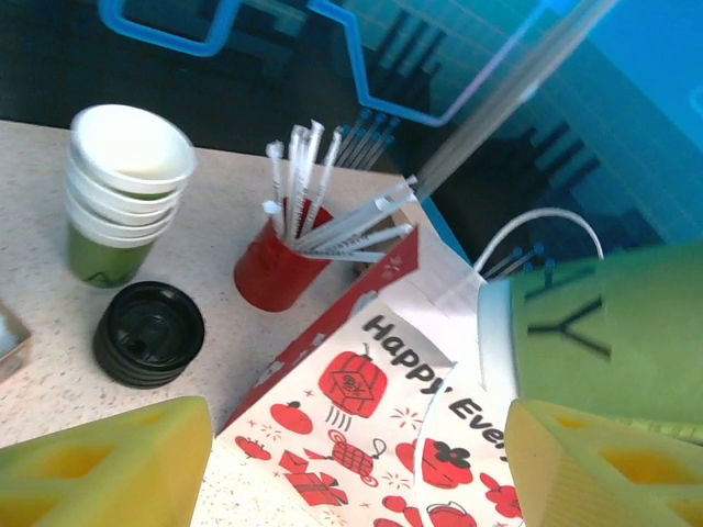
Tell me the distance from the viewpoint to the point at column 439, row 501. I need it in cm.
33
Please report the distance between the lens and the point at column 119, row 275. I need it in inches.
16
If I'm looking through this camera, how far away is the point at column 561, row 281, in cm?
17
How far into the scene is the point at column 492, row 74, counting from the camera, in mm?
784
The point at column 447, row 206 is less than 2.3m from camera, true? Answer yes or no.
yes
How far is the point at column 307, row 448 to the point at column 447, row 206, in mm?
701
